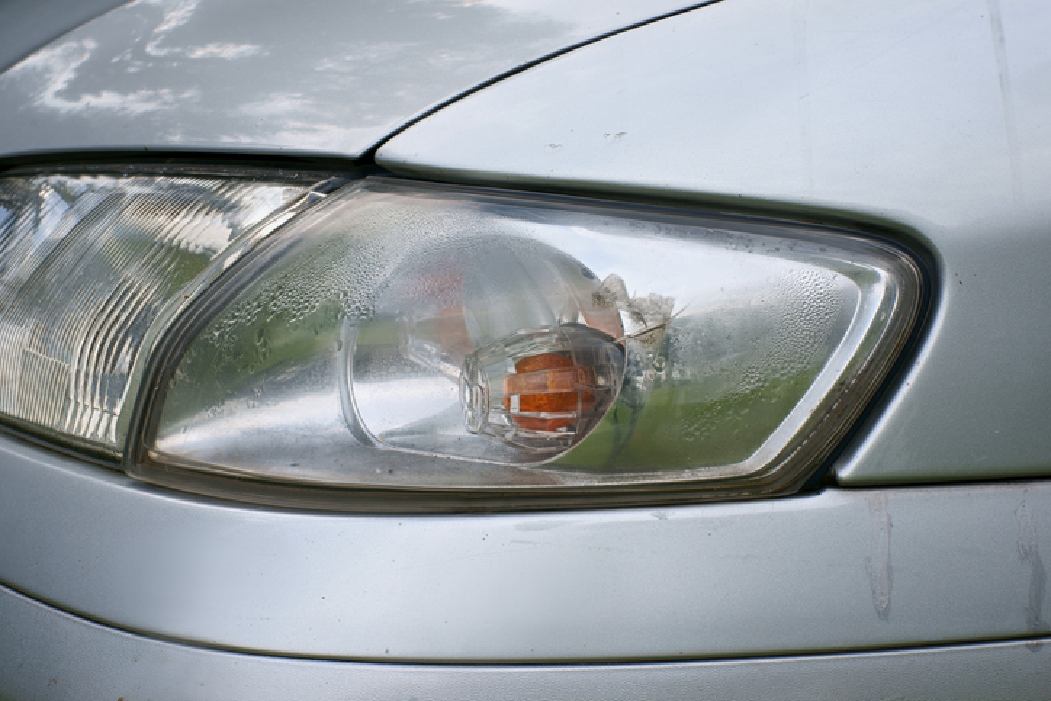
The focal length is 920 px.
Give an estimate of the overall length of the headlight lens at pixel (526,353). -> 0.23 m
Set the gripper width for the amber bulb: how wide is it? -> 0.03 m
